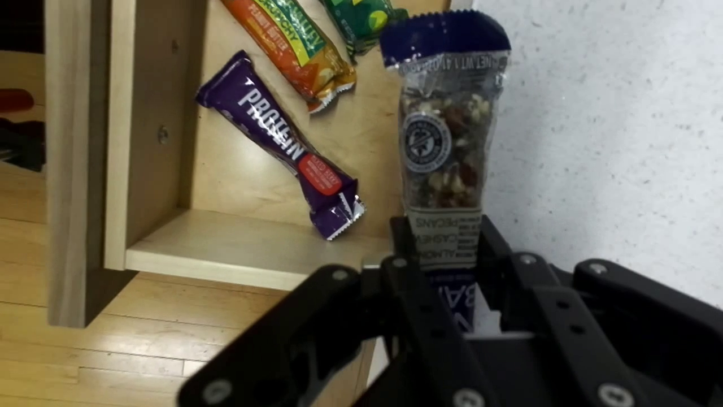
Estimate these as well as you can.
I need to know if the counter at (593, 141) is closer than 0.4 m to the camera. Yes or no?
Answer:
Yes.
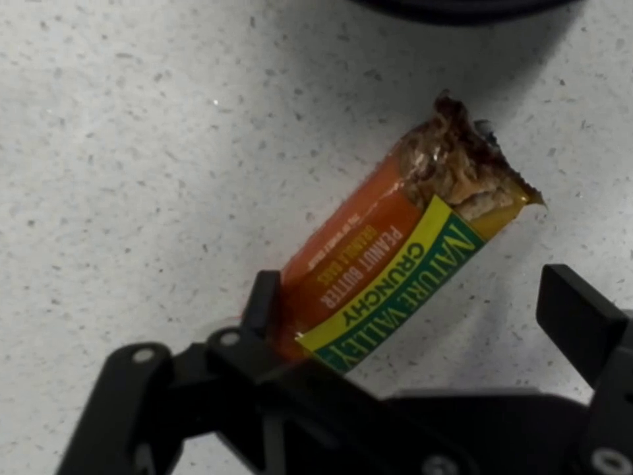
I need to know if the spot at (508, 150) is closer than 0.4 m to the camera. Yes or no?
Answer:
Yes.
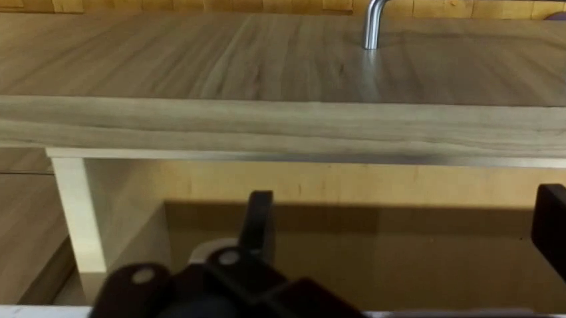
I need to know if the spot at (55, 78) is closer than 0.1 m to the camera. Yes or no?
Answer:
No.
